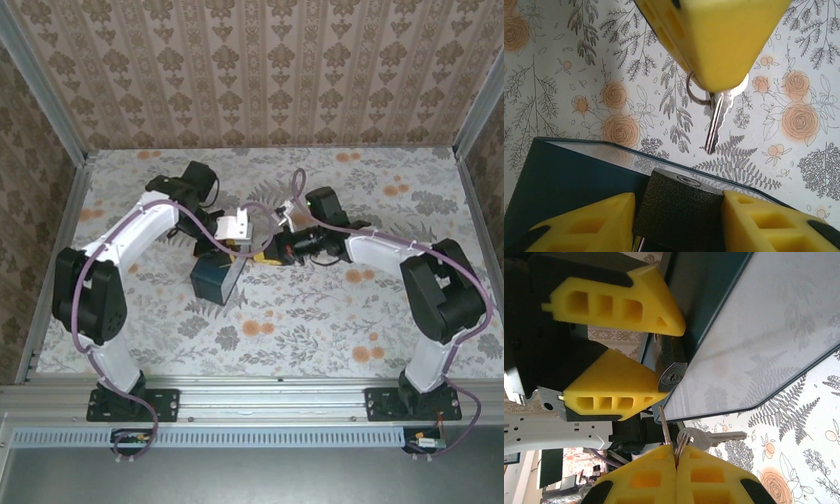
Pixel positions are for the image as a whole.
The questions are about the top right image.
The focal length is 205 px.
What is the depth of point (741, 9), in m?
0.053
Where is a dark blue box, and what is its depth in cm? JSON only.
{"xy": [561, 183], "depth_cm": 9.8}
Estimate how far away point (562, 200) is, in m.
0.097
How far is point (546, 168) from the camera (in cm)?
9.9
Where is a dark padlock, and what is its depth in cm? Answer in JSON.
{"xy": [680, 210], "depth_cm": 8.2}
